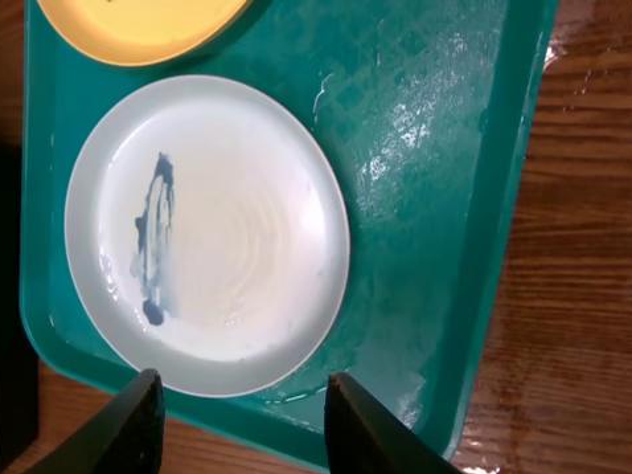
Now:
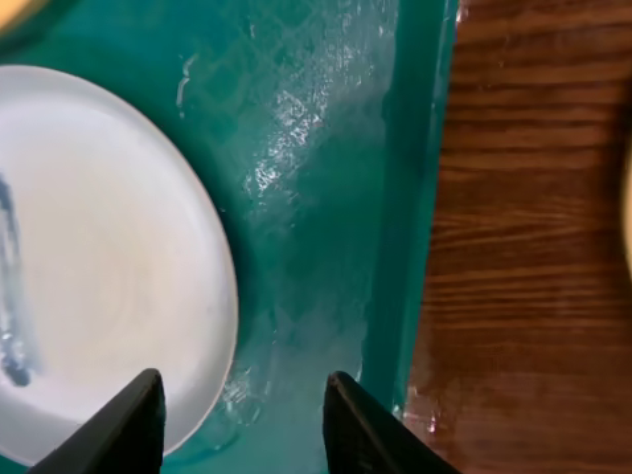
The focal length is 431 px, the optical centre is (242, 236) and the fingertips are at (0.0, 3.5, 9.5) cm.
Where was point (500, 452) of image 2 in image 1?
[562, 419]
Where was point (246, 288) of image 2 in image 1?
[355, 257]
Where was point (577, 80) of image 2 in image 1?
out of view
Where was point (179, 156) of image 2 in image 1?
[314, 148]
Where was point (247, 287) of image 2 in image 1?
[355, 257]
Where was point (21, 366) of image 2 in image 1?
[159, 308]
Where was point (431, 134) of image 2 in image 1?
[518, 144]
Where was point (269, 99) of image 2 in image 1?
[387, 110]
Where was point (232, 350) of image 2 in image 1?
[337, 307]
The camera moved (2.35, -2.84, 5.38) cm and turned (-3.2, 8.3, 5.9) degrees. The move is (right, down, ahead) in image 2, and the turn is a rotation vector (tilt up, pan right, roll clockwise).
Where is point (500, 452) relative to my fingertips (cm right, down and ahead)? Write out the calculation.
In image 1: (562, 419)
Lens distortion: small
With the camera's turn undone = (562, 419) rotated by (3.2, -8.3, -5.9) degrees = (483, 349)
Disparity in y = 349 - 452 = -103 px
Pixels from centre = 349 - 236 = 113 px
Depth = (focal length * move down - pixels from centre * move ahead) / disparity = (431 * (-2.84) - 113 * 5.38) / (-103) = (-1224.04 - 607.94) / (-103) = -1831.98 / (-103) = 17.8 cm
Right of the camera ≈ 10.8 cm
Down from the camera ≈ 9.0 cm
Offset = (right, down, depth) - fingertips = (10.8, 9.0, 17.8) - (0.0, 3.5, 9.5) = (10.8, 5.5, 8.3) cm
Between the fingers? no
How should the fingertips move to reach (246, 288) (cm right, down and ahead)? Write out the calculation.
In image 1: (355, 257)
Lens distortion: small
With the camera's turn undone = (355, 257) rotated by (3.2, -8.3, -5.9) degrees = (291, 224)
Disparity in y = 224 - 288 = -64 px
Pixels from centre = 224 - 236 = -12 px
Depth = (focal length * move down - pixels from centre * move ahead) / disparity = (431 * (-2.84) - (-12) * 5.38) / (-64) = (-1224.04 - (-64.56)) / (-64) = -1159.48 / (-64) = 18.1 cm
Right of the camera = (x - centre x) * depth / focal length = (246 - 242) * 18.1 / 431 = 0.2 cm
Down from the camera = (y - centre y) * depth / focal length = (288 - 236) * 18.1 / 431 = 2.2 cm
Offset = (right, down, depth) - fingertips = (0.2, 2.2, 18.1) - (0.0, 3.5, 9.5) = (0.2, -1.3, 8.6) cm
Between the fingers? no
